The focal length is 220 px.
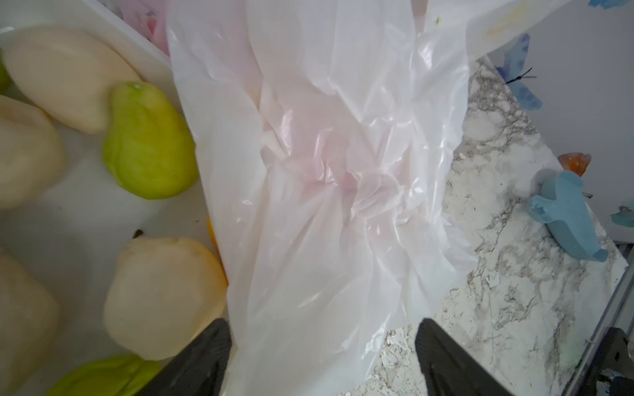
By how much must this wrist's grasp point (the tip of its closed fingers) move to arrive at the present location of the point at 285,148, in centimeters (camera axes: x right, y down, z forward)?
(-1.8, -7.6, 1.8)

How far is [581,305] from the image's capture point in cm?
34.7

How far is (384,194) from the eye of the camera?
0.379ft

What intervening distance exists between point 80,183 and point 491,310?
46.7 centimetres

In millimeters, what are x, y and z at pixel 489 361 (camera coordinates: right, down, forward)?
(204, 180, 268)

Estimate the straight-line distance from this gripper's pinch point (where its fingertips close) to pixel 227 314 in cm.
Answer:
9.5

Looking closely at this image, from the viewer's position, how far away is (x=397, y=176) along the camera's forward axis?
0.118 m

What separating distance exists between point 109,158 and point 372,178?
0.608 feet

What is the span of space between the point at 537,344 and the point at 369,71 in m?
0.413

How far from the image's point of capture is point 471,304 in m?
0.281

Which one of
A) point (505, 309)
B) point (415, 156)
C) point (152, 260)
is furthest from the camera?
point (505, 309)

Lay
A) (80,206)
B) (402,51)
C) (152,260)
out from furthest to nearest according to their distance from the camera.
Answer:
(80,206)
(152,260)
(402,51)

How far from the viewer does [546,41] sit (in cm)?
42.9

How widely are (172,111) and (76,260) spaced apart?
0.455 ft

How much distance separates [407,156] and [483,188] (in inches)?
12.53

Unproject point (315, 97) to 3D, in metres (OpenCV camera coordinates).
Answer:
(-0.002, -0.043, 0.098)

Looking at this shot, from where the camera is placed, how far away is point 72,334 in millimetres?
167

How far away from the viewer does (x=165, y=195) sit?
179 millimetres

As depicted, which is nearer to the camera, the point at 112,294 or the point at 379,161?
the point at 379,161

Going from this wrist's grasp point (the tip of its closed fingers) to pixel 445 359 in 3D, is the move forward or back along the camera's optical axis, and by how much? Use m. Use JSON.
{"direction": "back", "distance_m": 0.022}

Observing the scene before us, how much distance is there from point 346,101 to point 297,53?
26mm

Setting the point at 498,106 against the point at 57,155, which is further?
the point at 498,106

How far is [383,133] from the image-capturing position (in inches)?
4.09

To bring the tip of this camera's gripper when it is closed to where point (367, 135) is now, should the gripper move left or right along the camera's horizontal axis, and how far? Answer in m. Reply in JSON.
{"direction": "right", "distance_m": 0.022}

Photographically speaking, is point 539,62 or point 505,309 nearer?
point 505,309

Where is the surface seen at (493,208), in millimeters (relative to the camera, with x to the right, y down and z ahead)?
(269, 10, 345)

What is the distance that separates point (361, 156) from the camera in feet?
0.356
